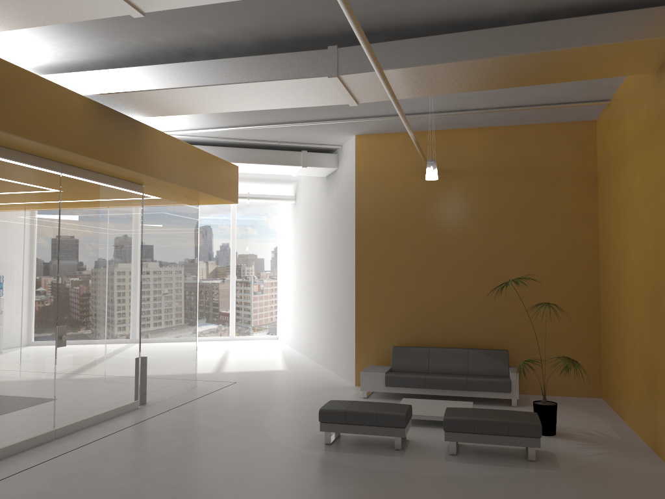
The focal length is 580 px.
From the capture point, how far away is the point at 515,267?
963cm

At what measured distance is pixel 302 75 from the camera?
6.10 metres

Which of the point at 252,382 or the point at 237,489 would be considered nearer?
the point at 237,489

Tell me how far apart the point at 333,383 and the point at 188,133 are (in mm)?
5213

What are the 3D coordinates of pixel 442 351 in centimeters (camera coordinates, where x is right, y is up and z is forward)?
(181, -169, 949)

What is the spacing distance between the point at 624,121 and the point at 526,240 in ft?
8.63

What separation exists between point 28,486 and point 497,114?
7.91m

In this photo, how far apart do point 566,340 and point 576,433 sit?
251cm

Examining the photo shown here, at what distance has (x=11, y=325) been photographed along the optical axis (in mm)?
6192

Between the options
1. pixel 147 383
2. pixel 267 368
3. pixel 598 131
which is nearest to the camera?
pixel 147 383

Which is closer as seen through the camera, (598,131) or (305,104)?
(305,104)

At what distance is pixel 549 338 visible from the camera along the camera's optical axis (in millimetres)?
9435

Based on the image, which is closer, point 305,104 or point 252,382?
point 305,104

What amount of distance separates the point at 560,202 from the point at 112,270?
7040mm

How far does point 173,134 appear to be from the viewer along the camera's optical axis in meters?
10.5

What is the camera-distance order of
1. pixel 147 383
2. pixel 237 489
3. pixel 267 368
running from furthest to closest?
pixel 267 368
pixel 147 383
pixel 237 489

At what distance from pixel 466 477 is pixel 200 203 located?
7078mm

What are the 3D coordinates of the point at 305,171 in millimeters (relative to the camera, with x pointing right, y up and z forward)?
(-558, 1607, 11926)

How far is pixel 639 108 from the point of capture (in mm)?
6810

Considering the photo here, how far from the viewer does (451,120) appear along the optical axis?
31.1ft

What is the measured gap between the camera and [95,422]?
748cm

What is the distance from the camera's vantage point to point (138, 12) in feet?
15.6

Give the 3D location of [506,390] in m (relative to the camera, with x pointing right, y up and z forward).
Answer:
(2.59, -2.09, 8.54)
